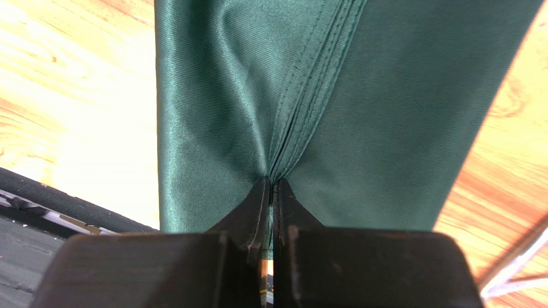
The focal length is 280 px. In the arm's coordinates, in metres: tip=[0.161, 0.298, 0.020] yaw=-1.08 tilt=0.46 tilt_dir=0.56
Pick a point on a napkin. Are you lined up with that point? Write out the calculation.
Napkin: pixel (360, 96)
Spot straight below the gripper: (269, 183)
Error right in the image ≈ 0.044 m
Error up in the image ≈ 0.047 m
Image right, in the arm's axes = (cos(yaw), sin(yaw)) = (cos(-1.08), sin(-1.08)) = (0.471, -0.882)
Image up, in the arm's axes = (-sin(yaw), cos(yaw)) = (0.882, 0.471)
Move = error right × image right + error up × image up = 0.044 × (0.471, -0.882) + 0.047 × (0.882, 0.471) = (0.062, -0.017) m
New position = tip + move = (0.161, 0.298) + (0.062, -0.017) = (0.223, 0.281) m
Distance to move = √(0.062² + (-0.017)²) = 0.064 m
Lined up (within 0.02 m)? 0.064 ≥ 0.02, so no
